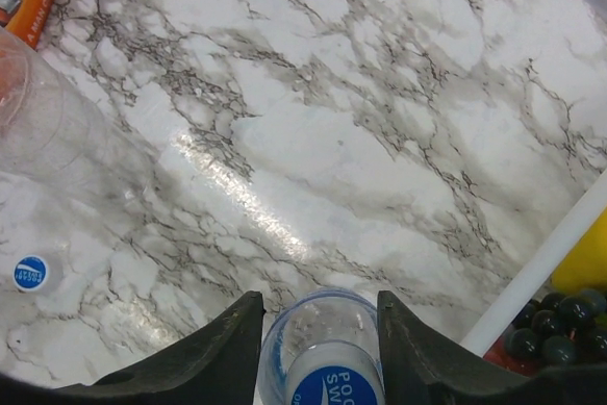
Fingertips: closer than 0.02 m to the bottle cap @ [334, 396]?
=> Nope.
